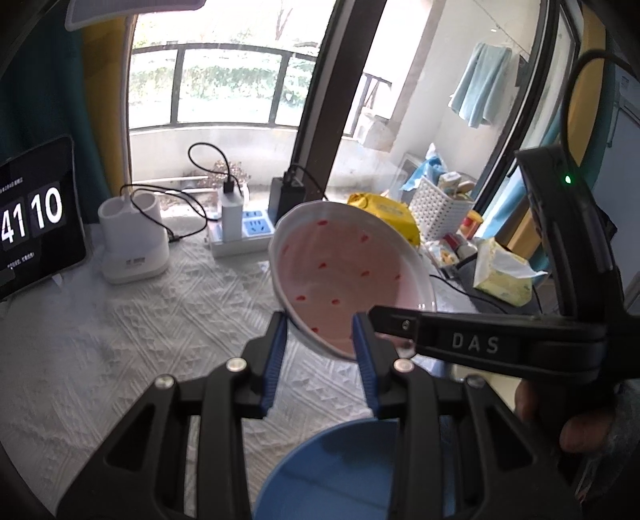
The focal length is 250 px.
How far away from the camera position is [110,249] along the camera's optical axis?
23.9cm

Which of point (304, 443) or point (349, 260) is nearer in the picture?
point (304, 443)

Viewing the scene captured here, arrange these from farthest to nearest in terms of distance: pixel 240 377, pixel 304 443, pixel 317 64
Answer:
1. pixel 317 64
2. pixel 304 443
3. pixel 240 377

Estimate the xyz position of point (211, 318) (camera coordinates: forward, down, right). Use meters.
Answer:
(0.248, 0.066, -0.117)

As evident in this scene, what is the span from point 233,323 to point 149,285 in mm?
119

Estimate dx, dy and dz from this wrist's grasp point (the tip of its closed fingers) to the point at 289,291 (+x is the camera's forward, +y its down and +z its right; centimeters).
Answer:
(4.4, -1.1, -2.0)

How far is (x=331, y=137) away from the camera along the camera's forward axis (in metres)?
0.44

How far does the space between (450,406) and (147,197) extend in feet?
1.17

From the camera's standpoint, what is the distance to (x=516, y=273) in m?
0.30

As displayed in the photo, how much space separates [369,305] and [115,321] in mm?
269

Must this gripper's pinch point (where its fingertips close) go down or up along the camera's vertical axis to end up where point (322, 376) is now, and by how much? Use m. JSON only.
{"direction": "down", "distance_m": 0.087}

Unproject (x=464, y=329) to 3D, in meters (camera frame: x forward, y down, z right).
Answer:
(0.077, 0.026, 0.054)

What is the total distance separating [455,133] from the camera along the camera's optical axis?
184.6cm

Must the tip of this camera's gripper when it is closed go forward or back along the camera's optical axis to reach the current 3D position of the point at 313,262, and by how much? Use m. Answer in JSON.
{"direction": "forward", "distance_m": 0.061}

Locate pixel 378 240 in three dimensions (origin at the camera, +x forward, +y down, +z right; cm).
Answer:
(19.5, -1.5, 4.9)

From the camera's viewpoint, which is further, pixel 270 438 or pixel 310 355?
pixel 310 355

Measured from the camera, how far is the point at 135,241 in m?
0.25

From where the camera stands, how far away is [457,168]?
1.87 metres

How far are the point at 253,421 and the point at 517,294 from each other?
17.51 inches

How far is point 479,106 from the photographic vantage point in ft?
3.66

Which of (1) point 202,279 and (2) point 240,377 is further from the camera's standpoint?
(1) point 202,279

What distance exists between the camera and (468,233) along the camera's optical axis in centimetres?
51.8

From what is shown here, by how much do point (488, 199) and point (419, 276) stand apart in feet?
3.31

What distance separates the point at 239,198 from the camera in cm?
28.6

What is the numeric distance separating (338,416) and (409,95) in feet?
7.58

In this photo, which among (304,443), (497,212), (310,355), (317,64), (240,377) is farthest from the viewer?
(497,212)

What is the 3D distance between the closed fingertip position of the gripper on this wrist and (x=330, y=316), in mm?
49
